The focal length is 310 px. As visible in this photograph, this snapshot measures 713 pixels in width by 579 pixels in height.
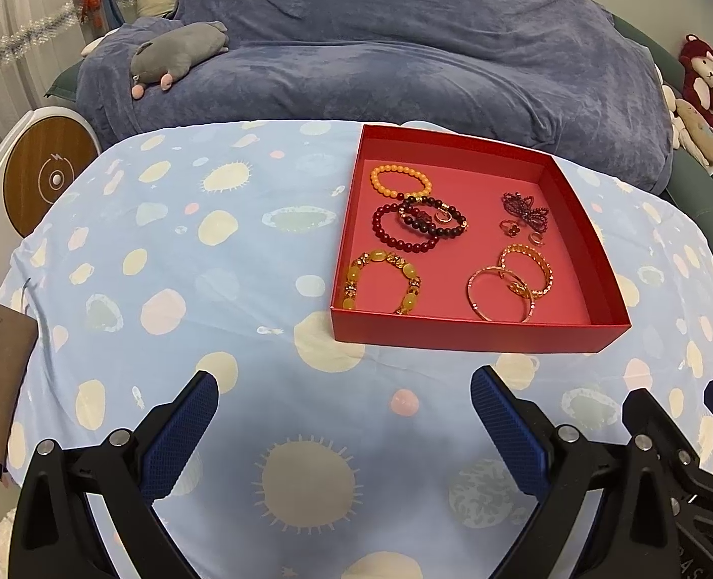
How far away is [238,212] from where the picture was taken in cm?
30.2

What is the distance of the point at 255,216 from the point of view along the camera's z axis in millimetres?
297

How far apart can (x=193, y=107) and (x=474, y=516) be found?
1067 mm

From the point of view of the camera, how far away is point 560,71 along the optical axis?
0.76m

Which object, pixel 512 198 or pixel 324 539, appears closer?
pixel 324 539

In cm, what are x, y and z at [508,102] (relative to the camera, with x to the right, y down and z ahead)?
(43.2, -51.6, 67.9)

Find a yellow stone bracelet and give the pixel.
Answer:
[382, 282]

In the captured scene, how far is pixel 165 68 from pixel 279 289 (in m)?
1.00

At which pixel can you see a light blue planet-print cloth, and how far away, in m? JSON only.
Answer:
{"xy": [189, 254], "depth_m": 0.269}

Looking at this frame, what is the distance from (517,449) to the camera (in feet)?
0.23

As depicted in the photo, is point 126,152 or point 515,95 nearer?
point 126,152

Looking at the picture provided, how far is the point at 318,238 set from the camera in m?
0.28

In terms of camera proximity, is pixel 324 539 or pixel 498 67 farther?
pixel 498 67

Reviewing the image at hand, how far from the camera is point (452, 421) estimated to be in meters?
0.19

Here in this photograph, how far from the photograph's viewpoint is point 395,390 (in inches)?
8.13

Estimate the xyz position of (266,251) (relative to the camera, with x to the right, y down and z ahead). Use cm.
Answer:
(-8.1, -3.4, 27.2)

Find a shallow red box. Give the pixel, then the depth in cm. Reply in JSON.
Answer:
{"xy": [483, 336], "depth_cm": 19.9}

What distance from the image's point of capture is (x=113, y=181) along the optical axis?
1.151ft

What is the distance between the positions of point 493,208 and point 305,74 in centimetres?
70.7

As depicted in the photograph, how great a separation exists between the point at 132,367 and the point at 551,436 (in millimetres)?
275

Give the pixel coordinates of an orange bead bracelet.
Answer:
[399, 181]

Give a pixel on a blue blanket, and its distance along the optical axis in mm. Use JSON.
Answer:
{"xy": [391, 52], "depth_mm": 766}
